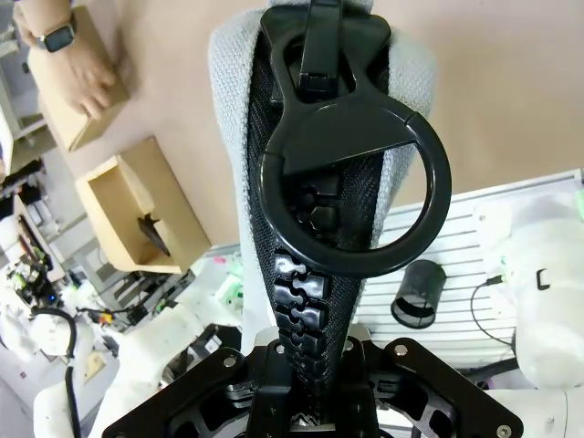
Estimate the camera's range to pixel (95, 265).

2.187 meters

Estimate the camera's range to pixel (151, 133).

0.544 meters

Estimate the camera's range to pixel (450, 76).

0.273 meters

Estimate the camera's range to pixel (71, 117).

0.488 meters

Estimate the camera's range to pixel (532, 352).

0.274 meters

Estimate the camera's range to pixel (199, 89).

0.436 meters

